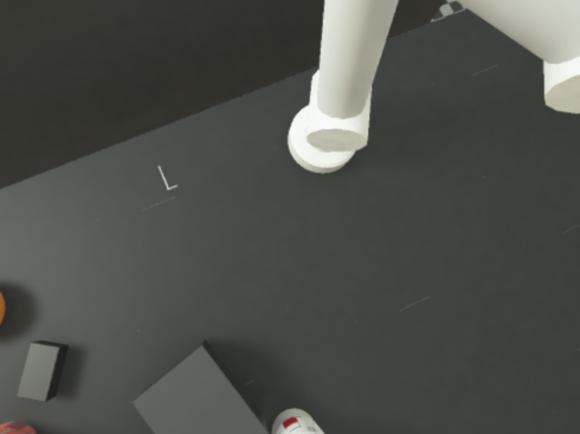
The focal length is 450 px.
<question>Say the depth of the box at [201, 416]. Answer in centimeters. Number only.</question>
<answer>50.5</answer>
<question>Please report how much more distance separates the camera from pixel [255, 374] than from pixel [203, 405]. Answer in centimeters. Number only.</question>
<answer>10.7</answer>
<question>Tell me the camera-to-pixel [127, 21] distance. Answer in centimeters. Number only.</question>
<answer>79.4</answer>
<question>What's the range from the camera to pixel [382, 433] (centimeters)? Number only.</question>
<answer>62.5</answer>
